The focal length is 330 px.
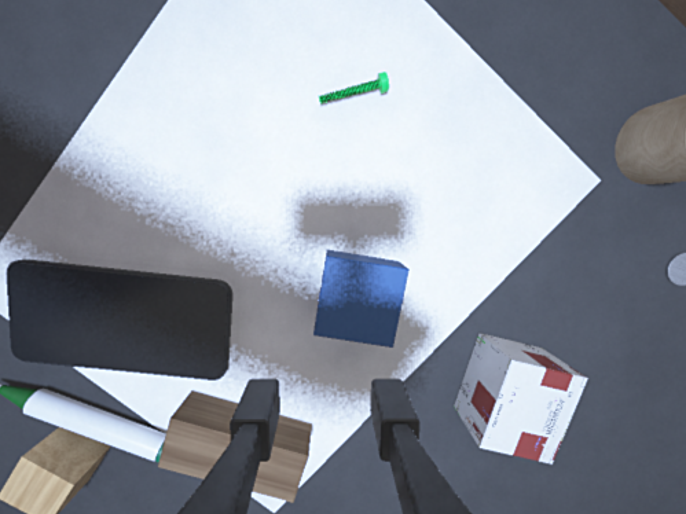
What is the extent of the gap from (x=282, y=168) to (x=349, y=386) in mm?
164

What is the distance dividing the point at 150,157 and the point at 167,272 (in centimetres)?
7.8

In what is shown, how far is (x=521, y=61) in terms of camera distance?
0.22 meters

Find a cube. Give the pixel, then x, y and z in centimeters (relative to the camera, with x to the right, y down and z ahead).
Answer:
(52, 473), at (-19.1, 14.3, 20.7)

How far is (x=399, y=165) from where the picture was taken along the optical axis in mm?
224

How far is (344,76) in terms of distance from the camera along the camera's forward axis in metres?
0.21

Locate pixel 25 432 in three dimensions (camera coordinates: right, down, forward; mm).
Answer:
(-244, 135, 242)

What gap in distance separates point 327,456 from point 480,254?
0.625 feet

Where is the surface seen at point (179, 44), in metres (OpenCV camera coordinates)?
(-0.102, -0.132, 0.209)

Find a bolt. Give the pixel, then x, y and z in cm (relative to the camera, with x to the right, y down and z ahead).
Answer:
[358,88], at (0.9, -10.3, 20.9)

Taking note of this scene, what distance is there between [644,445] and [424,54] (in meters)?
0.33

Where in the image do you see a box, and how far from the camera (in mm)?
(517, 397), 201 mm

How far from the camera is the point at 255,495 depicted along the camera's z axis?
0.837ft

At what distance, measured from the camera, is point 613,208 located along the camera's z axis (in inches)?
9.18

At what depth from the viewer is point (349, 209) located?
22.7 cm

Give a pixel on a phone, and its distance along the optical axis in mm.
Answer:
[118, 319], 223 mm

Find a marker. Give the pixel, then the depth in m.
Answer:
(85, 419), 0.225 m

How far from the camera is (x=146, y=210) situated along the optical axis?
0.729 ft

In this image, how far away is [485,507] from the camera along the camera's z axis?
0.864 feet

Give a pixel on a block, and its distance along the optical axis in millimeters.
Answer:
(360,298), 201 millimeters
